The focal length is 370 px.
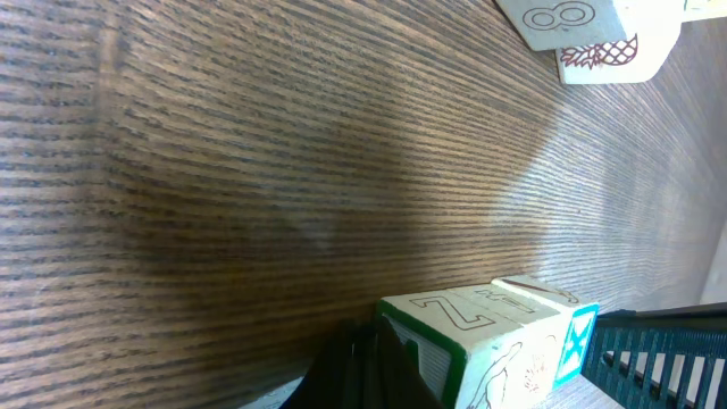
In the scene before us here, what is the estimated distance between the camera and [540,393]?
11.4 cm

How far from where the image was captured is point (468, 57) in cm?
10.7

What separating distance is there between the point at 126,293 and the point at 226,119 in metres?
0.035

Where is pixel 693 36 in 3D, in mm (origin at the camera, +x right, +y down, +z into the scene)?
(234, -120, 259)

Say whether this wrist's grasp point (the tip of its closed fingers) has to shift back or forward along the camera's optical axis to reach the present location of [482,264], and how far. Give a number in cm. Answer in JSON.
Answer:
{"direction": "forward", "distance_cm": 4.1}

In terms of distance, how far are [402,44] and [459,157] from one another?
0.040m

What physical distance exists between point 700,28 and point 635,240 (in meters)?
0.160

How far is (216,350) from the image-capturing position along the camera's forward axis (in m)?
0.076

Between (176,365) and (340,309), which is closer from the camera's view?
(176,365)

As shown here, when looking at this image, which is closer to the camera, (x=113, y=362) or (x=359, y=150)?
(x=113, y=362)

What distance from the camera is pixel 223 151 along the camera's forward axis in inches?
2.69

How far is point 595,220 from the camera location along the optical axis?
0.684ft

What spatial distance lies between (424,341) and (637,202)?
247 millimetres

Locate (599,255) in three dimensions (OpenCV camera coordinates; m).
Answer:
(0.144, 0.030, 0.225)

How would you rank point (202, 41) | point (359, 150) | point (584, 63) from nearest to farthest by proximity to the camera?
1. point (202, 41)
2. point (359, 150)
3. point (584, 63)

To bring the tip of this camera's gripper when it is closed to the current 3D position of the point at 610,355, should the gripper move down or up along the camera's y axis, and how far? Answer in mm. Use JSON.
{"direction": "down", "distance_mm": 27}

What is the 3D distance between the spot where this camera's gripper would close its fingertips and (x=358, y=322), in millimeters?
6

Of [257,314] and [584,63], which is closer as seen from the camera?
[257,314]

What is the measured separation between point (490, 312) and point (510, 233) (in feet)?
0.166

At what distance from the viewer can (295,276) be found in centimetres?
8.5

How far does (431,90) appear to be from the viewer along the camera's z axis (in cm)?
10.0

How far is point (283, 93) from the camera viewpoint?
7.3 centimetres

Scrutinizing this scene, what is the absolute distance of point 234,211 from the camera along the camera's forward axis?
0.237ft

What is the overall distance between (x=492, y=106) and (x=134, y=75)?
0.100 meters

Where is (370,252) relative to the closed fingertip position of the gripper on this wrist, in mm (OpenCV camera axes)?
(3, -21, 3)

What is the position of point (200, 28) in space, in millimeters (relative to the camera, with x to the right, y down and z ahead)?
(-28, -30, 62)

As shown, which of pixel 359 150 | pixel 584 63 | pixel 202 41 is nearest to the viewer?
pixel 202 41
